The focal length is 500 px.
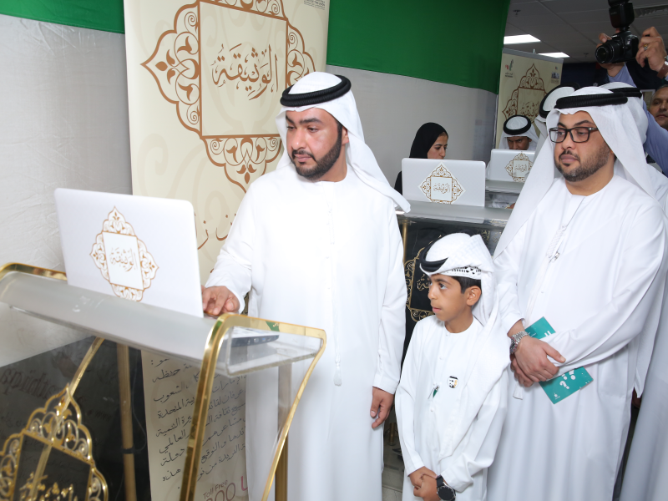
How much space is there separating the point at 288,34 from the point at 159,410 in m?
1.78

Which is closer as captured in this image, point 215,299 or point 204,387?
point 204,387

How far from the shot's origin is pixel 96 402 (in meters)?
1.05

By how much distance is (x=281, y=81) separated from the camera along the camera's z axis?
229cm

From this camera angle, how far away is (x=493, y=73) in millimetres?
5973

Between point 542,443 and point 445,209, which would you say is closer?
point 542,443

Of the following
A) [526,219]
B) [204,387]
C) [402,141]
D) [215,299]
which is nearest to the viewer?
[204,387]

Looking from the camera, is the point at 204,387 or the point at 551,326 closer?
the point at 204,387

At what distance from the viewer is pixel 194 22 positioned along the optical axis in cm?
183

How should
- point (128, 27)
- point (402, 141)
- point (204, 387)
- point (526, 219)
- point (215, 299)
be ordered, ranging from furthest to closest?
point (402, 141), point (526, 219), point (128, 27), point (215, 299), point (204, 387)

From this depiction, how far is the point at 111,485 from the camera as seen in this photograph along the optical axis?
103 centimetres

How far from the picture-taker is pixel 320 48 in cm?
255

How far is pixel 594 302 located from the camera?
5.75 ft

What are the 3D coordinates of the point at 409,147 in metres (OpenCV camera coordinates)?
(0.66, -0.90, 4.36)

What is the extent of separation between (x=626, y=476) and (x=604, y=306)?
2.89 feet

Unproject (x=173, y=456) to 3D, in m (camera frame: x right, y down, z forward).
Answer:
(-0.38, 0.49, 1.20)

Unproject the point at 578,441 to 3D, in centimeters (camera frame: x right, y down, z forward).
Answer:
(86, 67, 176)

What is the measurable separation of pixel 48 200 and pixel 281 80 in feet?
3.74

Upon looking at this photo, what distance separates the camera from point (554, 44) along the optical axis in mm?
10391

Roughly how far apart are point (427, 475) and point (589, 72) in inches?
546

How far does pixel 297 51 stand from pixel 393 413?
2.02 metres

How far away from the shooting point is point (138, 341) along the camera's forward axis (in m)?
0.88

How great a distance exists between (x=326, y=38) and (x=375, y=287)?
1462 mm
